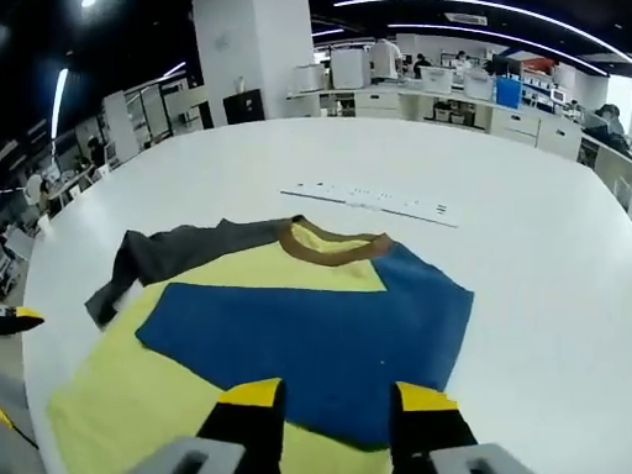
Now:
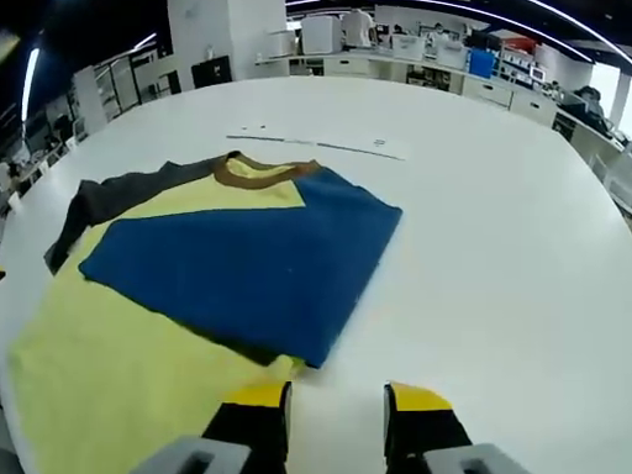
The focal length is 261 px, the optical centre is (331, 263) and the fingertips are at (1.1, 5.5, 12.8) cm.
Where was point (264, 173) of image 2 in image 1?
[336, 246]
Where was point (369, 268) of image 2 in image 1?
[451, 361]
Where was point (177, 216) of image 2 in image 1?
[244, 289]
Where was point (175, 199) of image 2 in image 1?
[240, 268]
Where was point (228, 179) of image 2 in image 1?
[297, 250]
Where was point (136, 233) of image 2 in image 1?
[197, 301]
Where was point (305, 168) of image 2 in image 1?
[379, 244]
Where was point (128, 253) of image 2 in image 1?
[190, 322]
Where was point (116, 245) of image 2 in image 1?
[175, 311]
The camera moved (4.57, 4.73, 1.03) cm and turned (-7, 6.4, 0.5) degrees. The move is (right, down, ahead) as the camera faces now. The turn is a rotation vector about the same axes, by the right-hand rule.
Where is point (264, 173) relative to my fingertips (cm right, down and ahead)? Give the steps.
Same point in image 1: (336, 246)
Lens distortion: too large to triangulate
Estimated depth ≈ 27.1 cm
Right of the camera ≈ -7.5 cm
Down from the camera ≈ -10.0 cm
Offset = (right, down, depth) - fingertips = (-7.5, -10.0, 27.1) - (1.1, 5.5, 12.8) = (-8.6, -15.5, 14.3) cm
Between the fingers? no
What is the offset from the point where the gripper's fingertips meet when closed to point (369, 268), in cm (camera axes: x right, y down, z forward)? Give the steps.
Same point in image 1: (451, 361)
Lens distortion: too large to triangulate
Estimated depth ≈ 18.0 cm
Right of the camera = (x - centre x) * depth / focal length = (369 - 331) * 18.0 / 261 = 2.6 cm
Down from the camera = (y - centre y) * depth / focal length = (268 - 263) * 18.0 / 261 = 0.3 cm
Offset = (right, down, depth) - fingertips = (2.6, 0.3, 18.0) - (1.1, 5.5, 12.8) = (1.5, -5.2, 5.2) cm
Between the fingers? no
